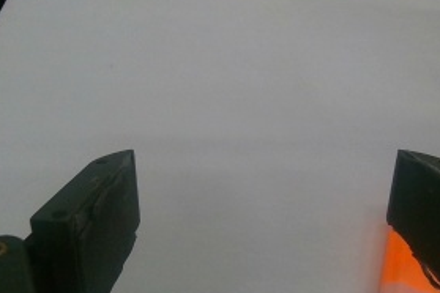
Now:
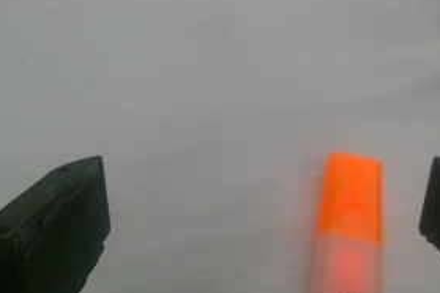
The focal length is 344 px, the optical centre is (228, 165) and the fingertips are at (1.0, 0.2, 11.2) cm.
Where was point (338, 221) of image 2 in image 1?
[405, 272]
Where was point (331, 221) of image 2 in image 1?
[399, 271]
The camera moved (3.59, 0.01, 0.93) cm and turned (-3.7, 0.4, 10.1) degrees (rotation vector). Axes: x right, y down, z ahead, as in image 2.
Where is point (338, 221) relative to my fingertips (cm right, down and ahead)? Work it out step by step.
Match in image 1: (405, 272)
Lens distortion: small
Without the rotation = (405, 272) rotated by (3.7, -0.4, -10.1) degrees = (413, 216)
Parallax in x = 413 - 338 = 75 px
Pixels from centre = 413 - 228 = 185 px
Depth = (focal length * move right - pixels from centre * move ahead) / parallax = (344 * 3.59 - 185 * 0.93) / 75 = (1234.96 - 172.05) / 75 = 1062.91 / 75 = 14.2 cm
Right of the camera = (x - centre x) * depth / focal length = (338 - 228) * 14.2 / 344 = 4.5 cm
Down from the camera = (y - centre y) * depth / focal length = (221 - 165) * 14.2 / 344 = 2.3 cm
Offset = (right, down, depth) - fingertips = (4.5, 2.3, 14.2) - (1.0, 0.2, 11.2) = (3.5, 2.1, 3.0) cm
Between the fingers? no
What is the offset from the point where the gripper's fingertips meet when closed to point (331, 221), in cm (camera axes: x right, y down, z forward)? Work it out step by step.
Match in image 1: (399, 271)
Lens distortion: small
Without the rotation = (399, 271) rotated by (3.7, -0.4, -10.1) degrees = (407, 216)
Parallax in x = 407 - 331 = 76 px
Pixels from centre = 407 - 228 = 179 px
Depth = (focal length * move right - pixels from centre * move ahead) / parallax = (344 * 3.59 - 179 * 0.93) / 76 = (1234.96 - 166.47) / 76 = 1068.49 / 76 = 14.1 cm
Right of the camera = (x - centre x) * depth / focal length = (331 - 228) * 14.1 / 344 = 4.2 cm
Down from the camera = (y - centre y) * depth / focal length = (221 - 165) * 14.1 / 344 = 2.3 cm
Offset = (right, down, depth) - fingertips = (4.2, 2.3, 14.1) - (1.0, 0.2, 11.2) = (3.2, 2.1, 2.9) cm
Between the fingers? no
